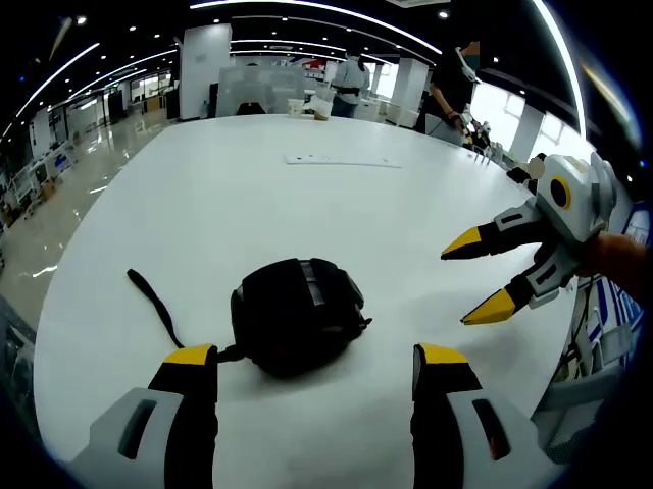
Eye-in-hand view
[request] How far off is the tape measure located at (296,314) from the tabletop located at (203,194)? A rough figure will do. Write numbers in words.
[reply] Thirty centimetres.
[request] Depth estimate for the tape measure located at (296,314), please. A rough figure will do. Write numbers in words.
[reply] Eleven centimetres.
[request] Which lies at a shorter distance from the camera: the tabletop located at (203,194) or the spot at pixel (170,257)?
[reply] The spot at pixel (170,257).
